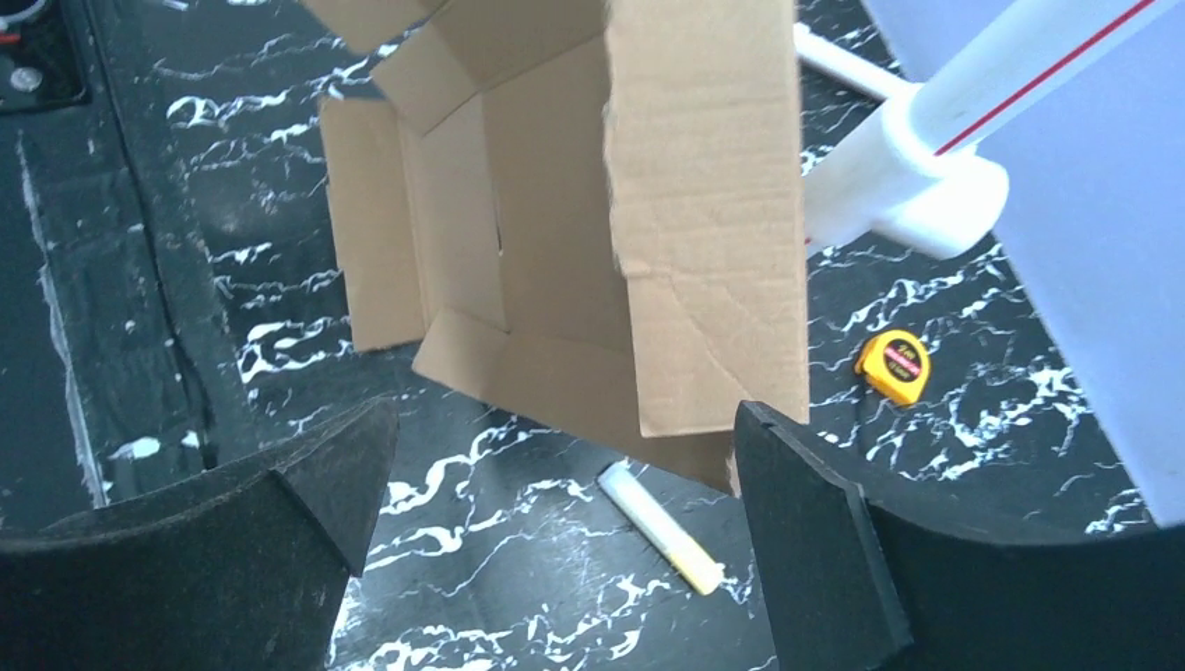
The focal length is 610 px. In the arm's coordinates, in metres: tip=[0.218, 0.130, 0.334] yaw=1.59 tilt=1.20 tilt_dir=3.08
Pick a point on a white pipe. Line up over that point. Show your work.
White pipe: at (1051, 35)
Where the gripper would land: (492, 500)
Error right in the image: about 0.115 m
Error up in the image: about 0.088 m
Image right, in the arm's axes = (cos(yaw), sin(yaw)) = (cos(1.59), sin(1.59)) = (-0.019, 1.000)
Image up, in the arm's axes = (-sin(yaw), cos(yaw)) = (-1.000, -0.019)
Move = error right * image right + error up * image up = 0.115 * (-0.019, 1.000) + 0.088 * (-1.000, -0.019) = (-0.090, 0.113) m
Goal = tip + move = (0.218, 0.130) + (-0.090, 0.113) = (0.128, 0.243) m
Distance to move = sqrt((-0.090)^2 + 0.113^2) = 0.144 m
Lined up before moving (within 0.02 m)? 0.144 >= 0.02, so no
